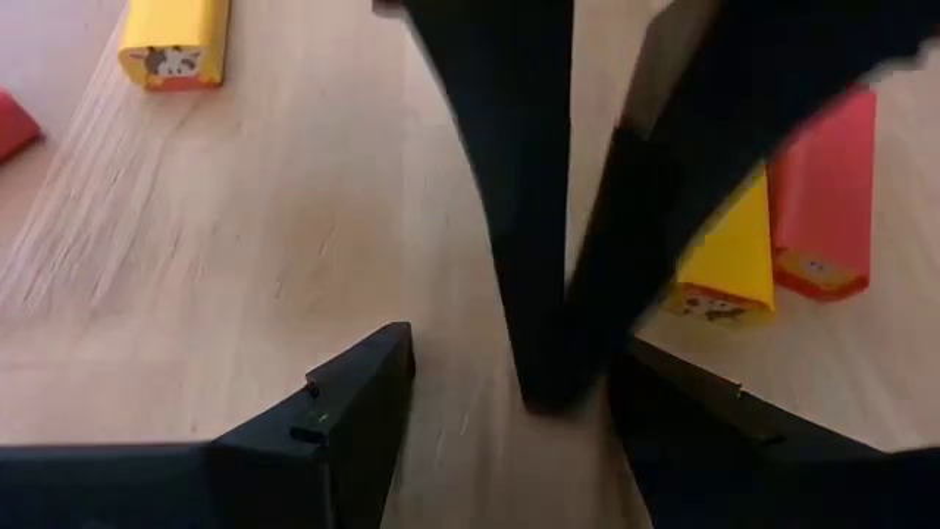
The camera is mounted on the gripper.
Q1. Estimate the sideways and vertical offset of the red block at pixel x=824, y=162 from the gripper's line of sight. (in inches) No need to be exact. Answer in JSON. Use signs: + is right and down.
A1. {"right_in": 3, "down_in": -2}

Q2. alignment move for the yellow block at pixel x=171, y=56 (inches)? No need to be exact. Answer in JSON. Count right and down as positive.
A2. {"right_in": -4, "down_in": -3}

